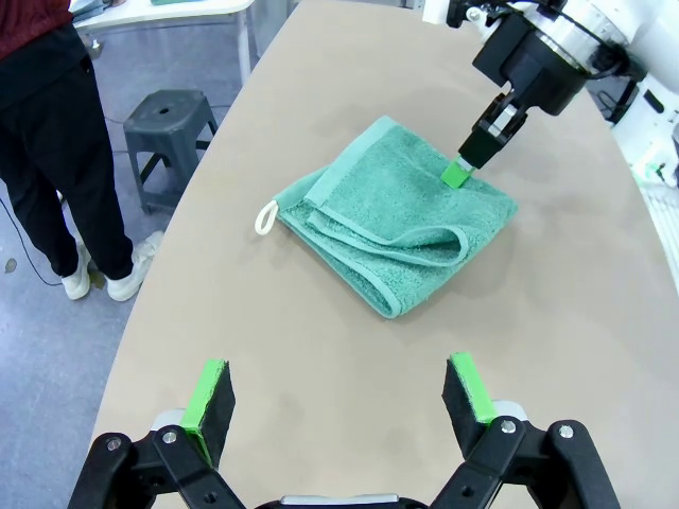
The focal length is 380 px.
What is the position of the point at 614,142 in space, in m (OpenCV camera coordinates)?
(0.461, -0.198, 0.502)

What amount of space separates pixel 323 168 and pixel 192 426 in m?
0.345

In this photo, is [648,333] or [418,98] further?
[418,98]

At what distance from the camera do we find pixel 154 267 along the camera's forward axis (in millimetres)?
327

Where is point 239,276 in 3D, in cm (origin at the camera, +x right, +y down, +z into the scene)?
(-8.5, 1.3, 32.8)

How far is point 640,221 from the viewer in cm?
40.7

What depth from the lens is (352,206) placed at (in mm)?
356

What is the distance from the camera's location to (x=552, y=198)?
40.9cm

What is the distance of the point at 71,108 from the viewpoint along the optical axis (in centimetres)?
67.6

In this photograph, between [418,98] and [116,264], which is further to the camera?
[116,264]

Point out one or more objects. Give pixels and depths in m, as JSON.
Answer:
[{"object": "towel", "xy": [393, 222], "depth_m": 0.349}]

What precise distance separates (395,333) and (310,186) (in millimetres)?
164

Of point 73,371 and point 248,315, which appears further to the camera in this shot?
point 73,371

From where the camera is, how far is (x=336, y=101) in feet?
1.567

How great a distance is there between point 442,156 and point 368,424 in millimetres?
281

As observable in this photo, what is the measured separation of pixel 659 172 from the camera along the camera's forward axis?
0.622 m

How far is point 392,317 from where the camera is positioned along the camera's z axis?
301 mm

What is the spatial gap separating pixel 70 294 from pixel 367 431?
1369mm
